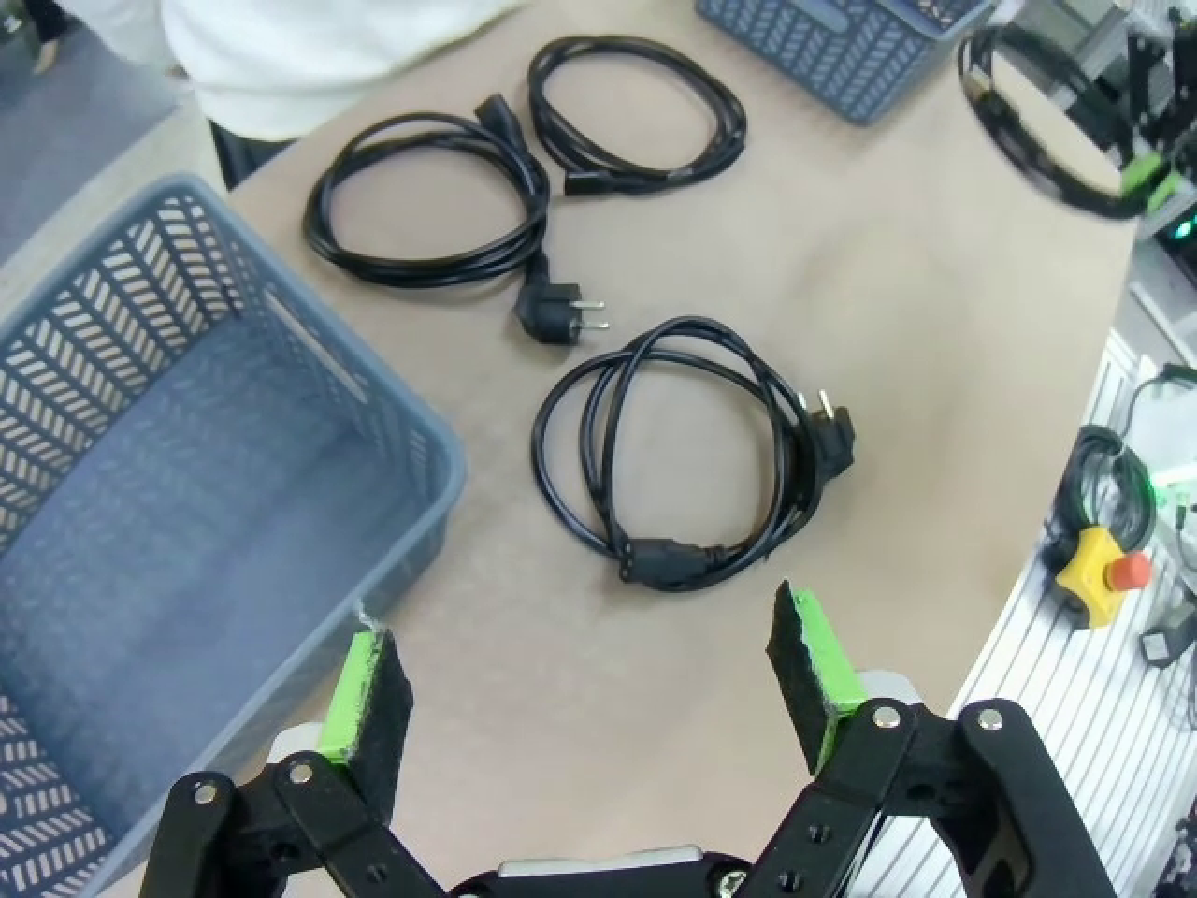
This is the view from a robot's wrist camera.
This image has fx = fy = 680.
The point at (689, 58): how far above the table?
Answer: around 0 mm
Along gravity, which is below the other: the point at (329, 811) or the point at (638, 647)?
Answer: the point at (638, 647)
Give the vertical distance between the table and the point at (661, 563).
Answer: around 30 mm
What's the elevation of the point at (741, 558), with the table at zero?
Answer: around 20 mm
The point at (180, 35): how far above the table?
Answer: around 84 mm
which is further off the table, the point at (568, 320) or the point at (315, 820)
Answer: the point at (315, 820)
